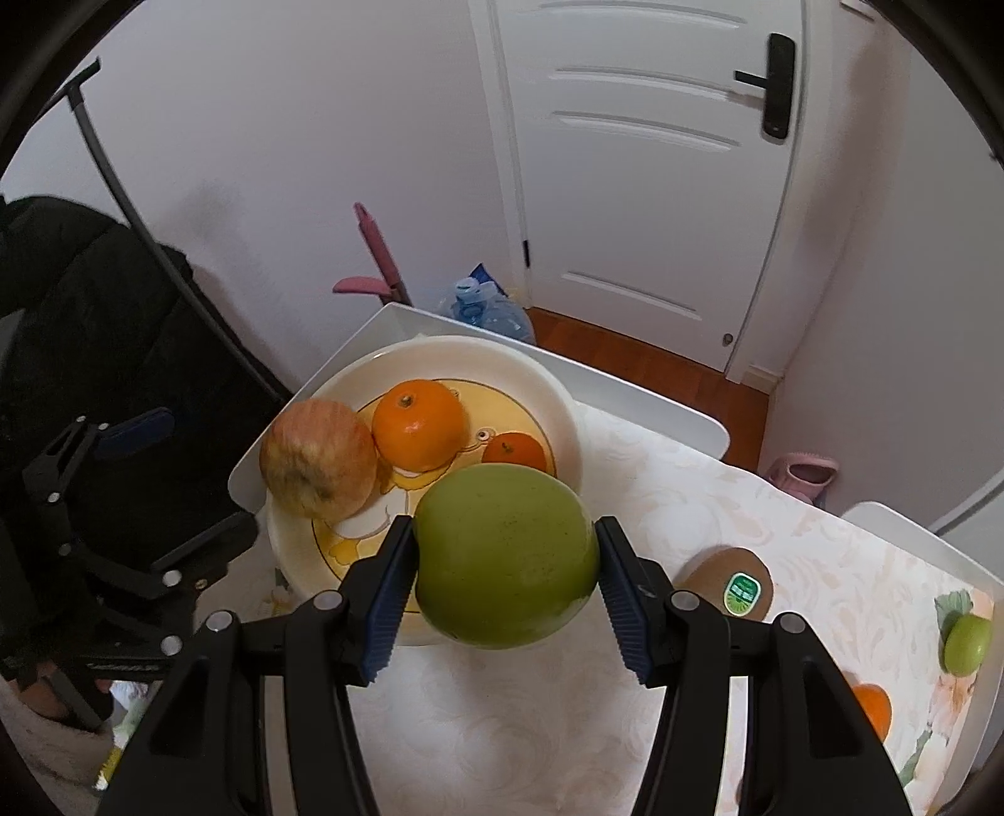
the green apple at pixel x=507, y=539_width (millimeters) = 48
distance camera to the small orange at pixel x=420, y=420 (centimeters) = 21
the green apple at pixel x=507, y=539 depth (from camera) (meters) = 0.09
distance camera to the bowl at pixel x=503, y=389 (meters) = 0.26
